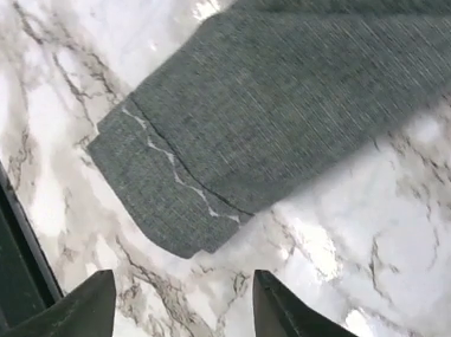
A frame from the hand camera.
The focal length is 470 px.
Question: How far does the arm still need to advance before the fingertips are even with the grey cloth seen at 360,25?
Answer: 8.5 centimetres in the pointing direction.

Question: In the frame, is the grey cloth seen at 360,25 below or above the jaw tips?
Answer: In the frame, the grey cloth seen at 360,25 is above the jaw tips.

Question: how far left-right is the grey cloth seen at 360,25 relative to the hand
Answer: Something like 6.6 centimetres right.

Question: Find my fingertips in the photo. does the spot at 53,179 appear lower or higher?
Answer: In the photo, the spot at 53,179 appears higher than the fingertips.

